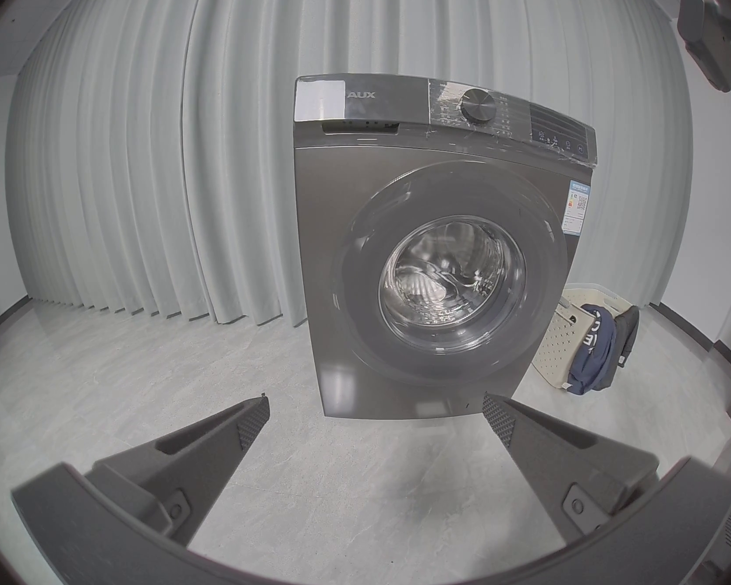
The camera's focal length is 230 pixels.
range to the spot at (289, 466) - 52 cm
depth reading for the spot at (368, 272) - 40 cm
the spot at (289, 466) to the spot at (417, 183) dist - 73 cm
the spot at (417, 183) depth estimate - 32 cm
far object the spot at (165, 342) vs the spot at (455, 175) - The spot at (165, 342)
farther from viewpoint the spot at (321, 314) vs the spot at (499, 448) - The spot at (499, 448)
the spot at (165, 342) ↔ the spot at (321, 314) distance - 104 cm
